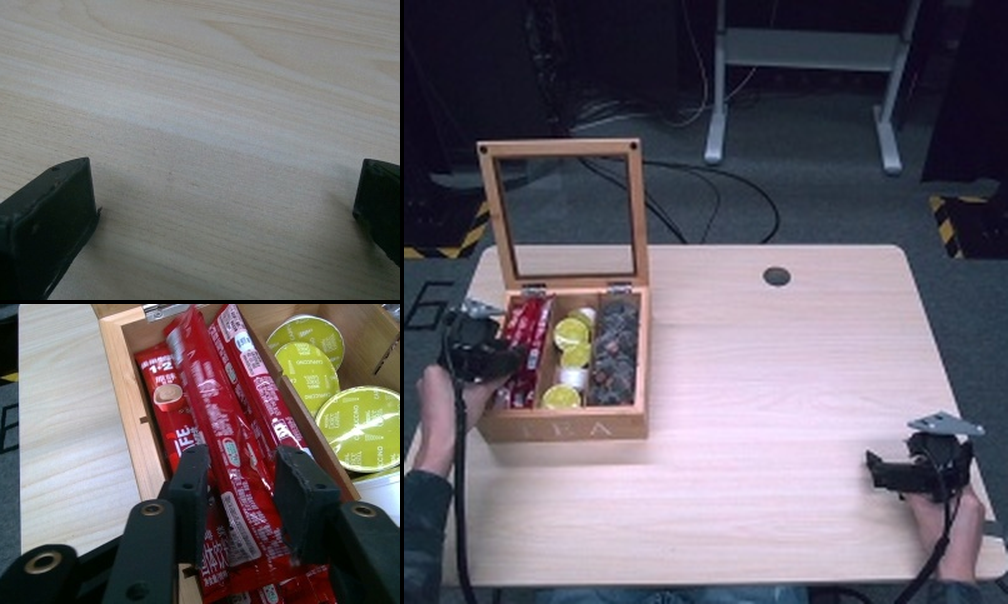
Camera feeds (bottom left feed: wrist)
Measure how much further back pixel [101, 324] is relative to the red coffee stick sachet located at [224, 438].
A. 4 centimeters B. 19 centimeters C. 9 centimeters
A
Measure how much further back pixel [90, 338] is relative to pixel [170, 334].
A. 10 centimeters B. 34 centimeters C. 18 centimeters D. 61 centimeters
A
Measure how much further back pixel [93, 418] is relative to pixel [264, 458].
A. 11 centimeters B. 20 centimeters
A
